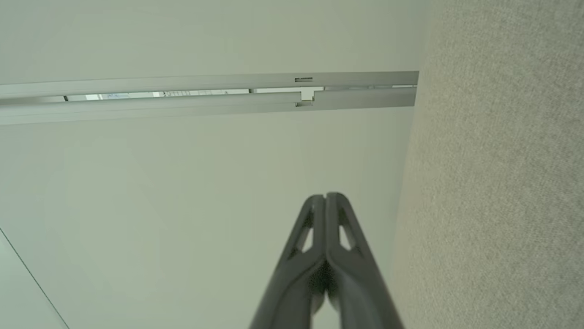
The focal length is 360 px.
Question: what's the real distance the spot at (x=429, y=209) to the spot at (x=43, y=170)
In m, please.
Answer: 0.796

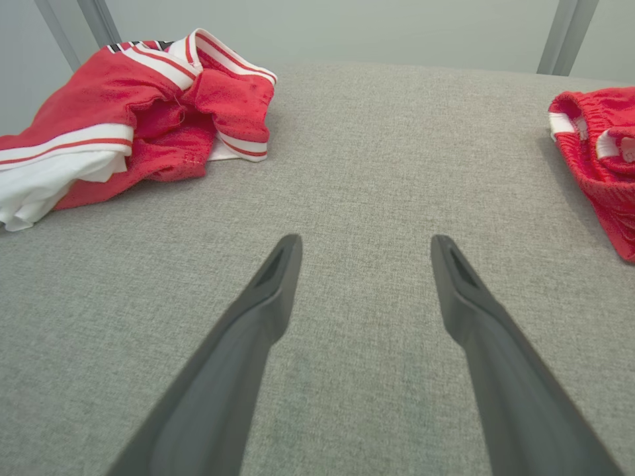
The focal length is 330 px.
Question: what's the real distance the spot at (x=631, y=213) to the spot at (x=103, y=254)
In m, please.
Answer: 0.298

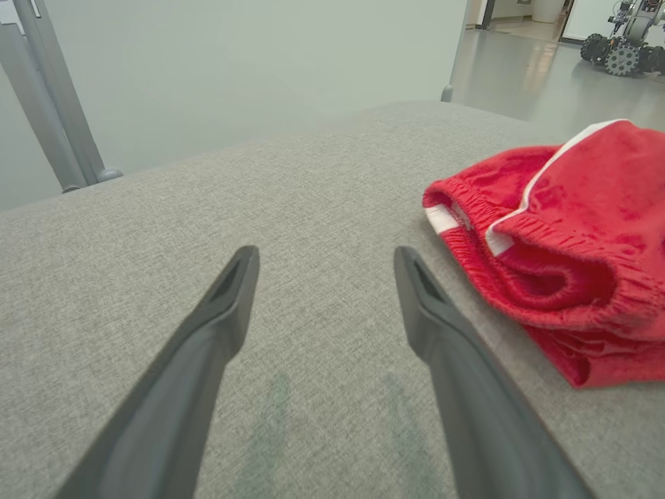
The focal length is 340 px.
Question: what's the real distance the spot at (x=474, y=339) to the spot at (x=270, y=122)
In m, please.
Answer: 0.708

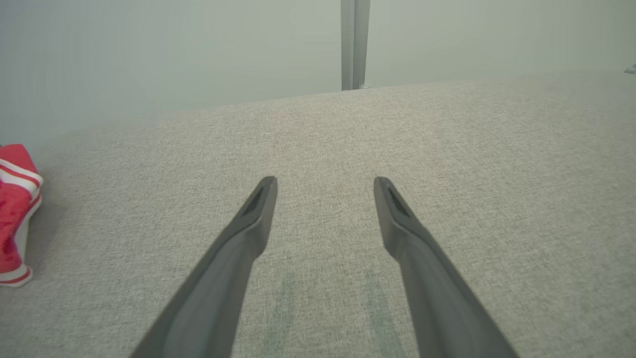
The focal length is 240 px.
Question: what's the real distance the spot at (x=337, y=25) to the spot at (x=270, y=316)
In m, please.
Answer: 0.611

